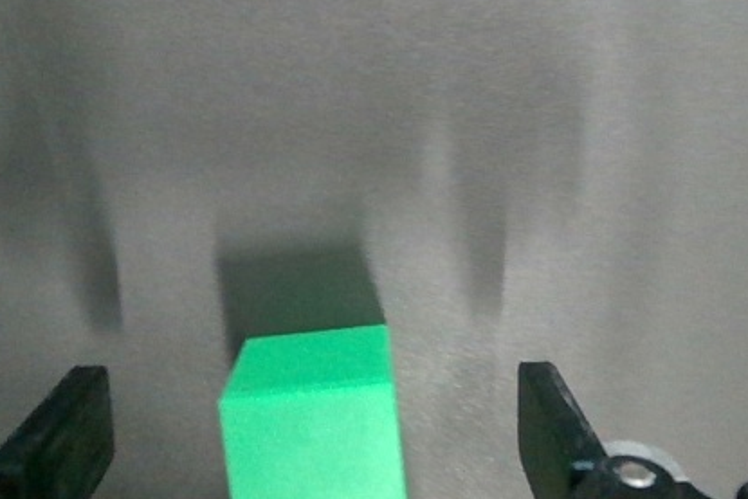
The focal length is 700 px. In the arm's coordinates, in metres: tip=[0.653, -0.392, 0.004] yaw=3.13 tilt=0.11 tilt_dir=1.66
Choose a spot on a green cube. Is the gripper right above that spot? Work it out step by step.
Green cube: at (309, 417)
Spot straight below the gripper: (316, 410)
Offset right in the picture: about 0.001 m
Offset up in the picture: about 0.013 m
Picture right, in the arm's axes = (cos(yaw), sin(yaw)) = (cos(3.13), sin(3.13)) = (-1.000, 0.012)
Picture up, in the arm's axes = (-sin(yaw), cos(yaw)) = (-0.012, -1.000)
Move = offset right * picture right + offset up * picture up = 0.001 * (-1.000, 0.012) + 0.013 * (-0.012, -1.000) = (-0.001, -0.013) m
Target = tip + move = (0.653, -0.392) + (-0.001, -0.013) = (0.652, -0.405) m
Length of the move = sqrt((-0.001)^2 + (-0.013)^2) = 0.013 m
Lined up (within 0.02 m)? 0.013 < 0.02, so yes
